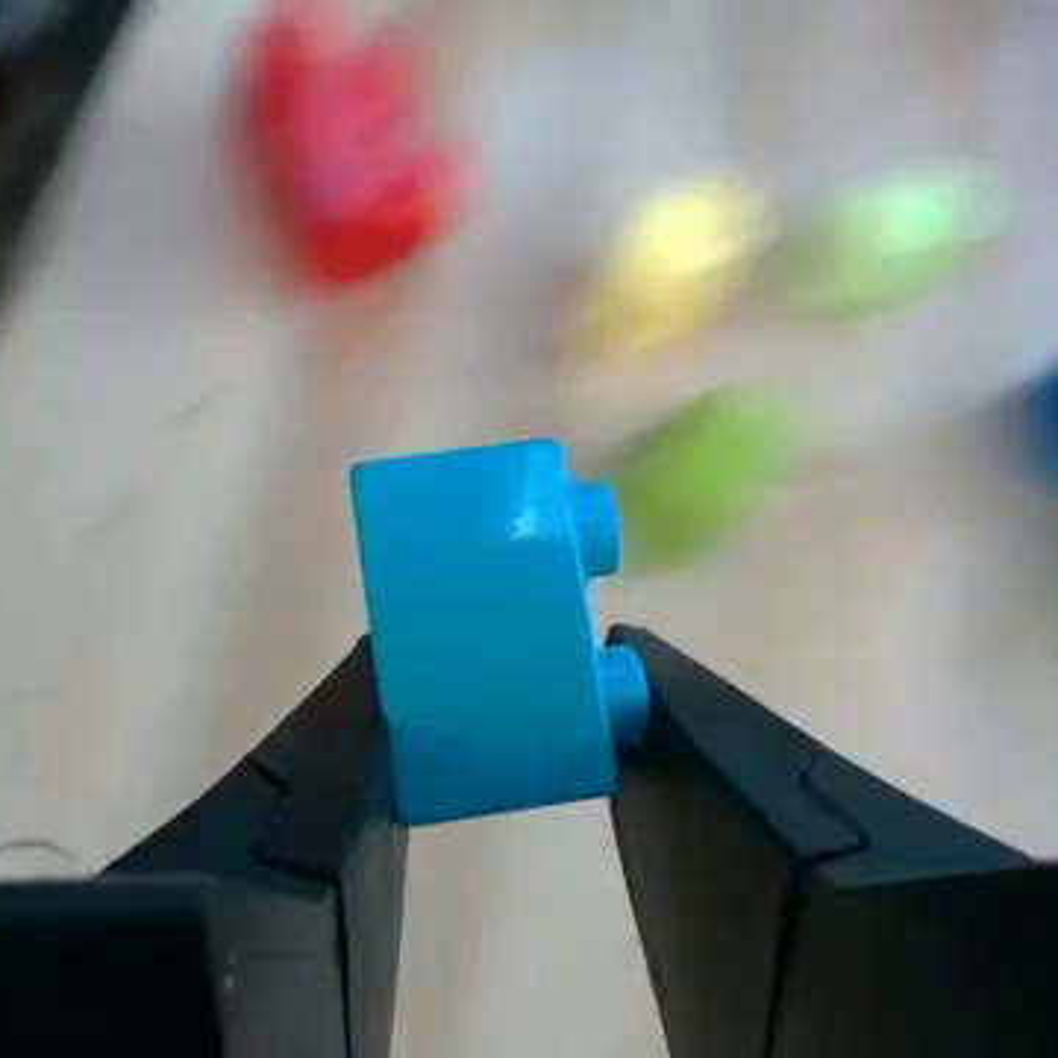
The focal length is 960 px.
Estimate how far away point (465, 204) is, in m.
0.259
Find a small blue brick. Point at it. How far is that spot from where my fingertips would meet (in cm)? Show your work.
Where the fingertips would meet: pixel (525, 686), depth ~ 10.9 cm
Small blue brick: pixel (489, 624), depth ~ 8.5 cm
Ahead = object depth - fingertip depth = 8.5 - 10.9 = -2.4 cm
Right of the fingertips ~ -0.5 cm
Down from the fingertips ~ -1.0 cm
Straight-line distance = sqrt(ahead**2 + right**2 + down**2) = sqrt((-2.4)**2 + (-0.5)**2 + (-1.0)**2) = 2.6 cm
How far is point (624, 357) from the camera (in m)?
0.251
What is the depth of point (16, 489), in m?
0.206
